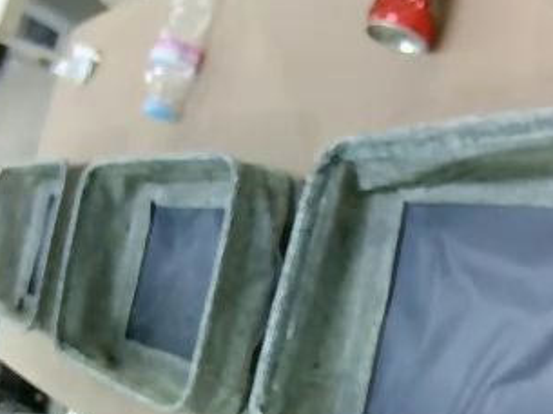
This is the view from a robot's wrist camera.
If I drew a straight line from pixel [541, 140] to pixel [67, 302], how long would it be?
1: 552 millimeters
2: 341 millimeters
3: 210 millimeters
1: 552 millimeters
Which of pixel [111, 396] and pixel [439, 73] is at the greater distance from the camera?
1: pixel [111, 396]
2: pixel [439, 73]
1: pixel [111, 396]
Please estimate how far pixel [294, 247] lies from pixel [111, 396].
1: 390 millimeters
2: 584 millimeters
1: 390 millimeters
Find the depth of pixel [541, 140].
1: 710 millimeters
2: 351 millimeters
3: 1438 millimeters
2: 351 millimeters
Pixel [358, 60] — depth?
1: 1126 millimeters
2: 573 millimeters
2: 573 millimeters
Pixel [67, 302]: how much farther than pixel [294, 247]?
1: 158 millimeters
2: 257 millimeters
2: 257 millimeters
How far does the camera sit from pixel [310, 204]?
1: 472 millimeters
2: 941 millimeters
1: 472 millimeters
